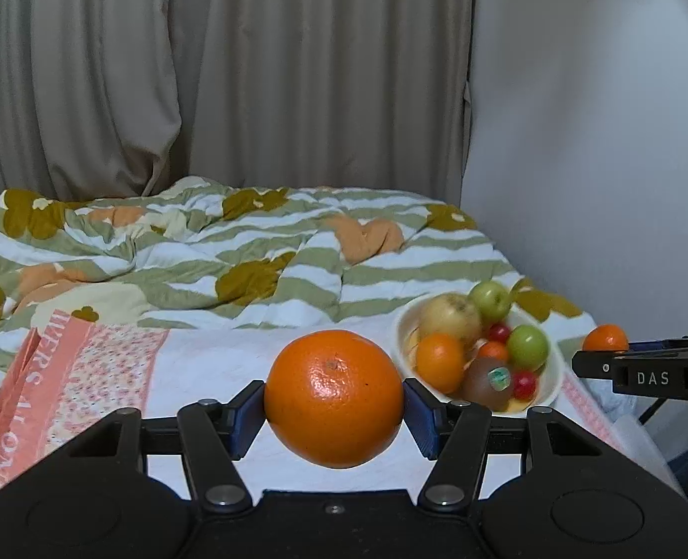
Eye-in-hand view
Depth reading at pixel (63, 307)?
62.9 centimetres or so.
How far does pixel (480, 142) lie from the point of view of this shot?
Pixel (480, 142) sits about 128.4 centimetres away.
Quick one: pixel (563, 304) nearer the lens than pixel (254, 355)? True or false?
False
Which is farther out, pixel (139, 313) or pixel (520, 333)?
Pixel (139, 313), it's more distant.
